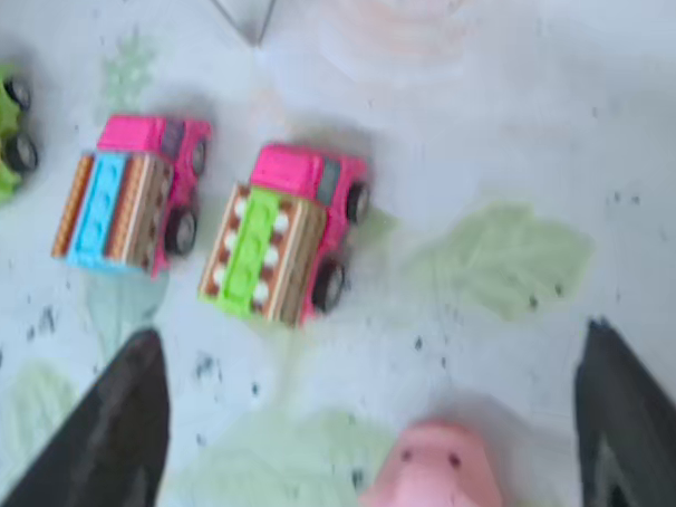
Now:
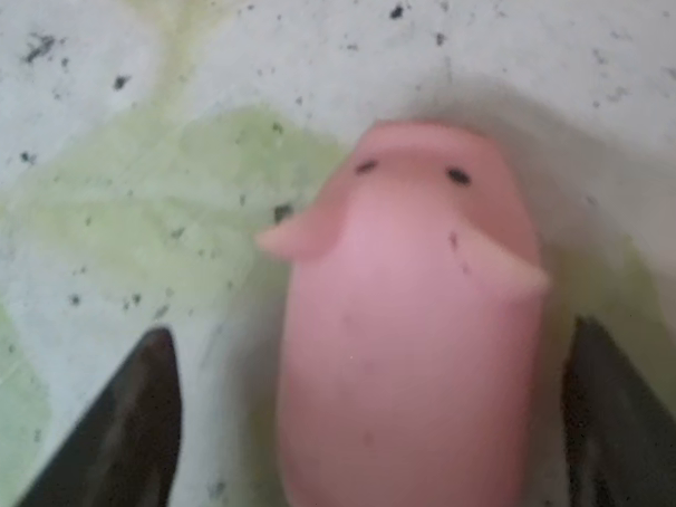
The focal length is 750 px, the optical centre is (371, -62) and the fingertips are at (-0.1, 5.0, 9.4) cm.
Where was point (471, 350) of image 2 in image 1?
out of view
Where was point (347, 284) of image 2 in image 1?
out of view
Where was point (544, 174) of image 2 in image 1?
[505, 452]
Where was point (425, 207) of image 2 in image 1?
[438, 482]
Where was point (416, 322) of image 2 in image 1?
out of view
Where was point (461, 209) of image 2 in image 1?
[456, 482]
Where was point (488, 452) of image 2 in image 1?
out of view
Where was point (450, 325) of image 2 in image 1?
out of view
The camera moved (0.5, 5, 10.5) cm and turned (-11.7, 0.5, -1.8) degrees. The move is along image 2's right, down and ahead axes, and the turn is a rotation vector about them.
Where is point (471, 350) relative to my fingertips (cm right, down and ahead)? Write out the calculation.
Match in image 1: out of view, so can't triangulate
Depth ~ 8.0 cm
Right of the camera ~ 1.1 cm
Down from the camera ~ 4.1 cm
Offset = (right, down, depth) - fingertips = (1.1, 4.1, 8.0) - (-0.1, 5.0, 9.4) = (1.2, -0.9, -1.4) cm
Between the fingers? maybe
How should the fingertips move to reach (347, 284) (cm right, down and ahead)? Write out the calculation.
Match in image 1: out of view, so can't triangulate
Depth ~ 8.3 cm
Right of the camera ~ -0.3 cm
Down from the camera ~ 3.6 cm
Offset = (right, down, depth) - fingertips = (-0.3, 3.6, 8.3) - (-0.1, 5.0, 9.4) = (-0.2, -1.4, -1.1) cm
Between the fingers? no
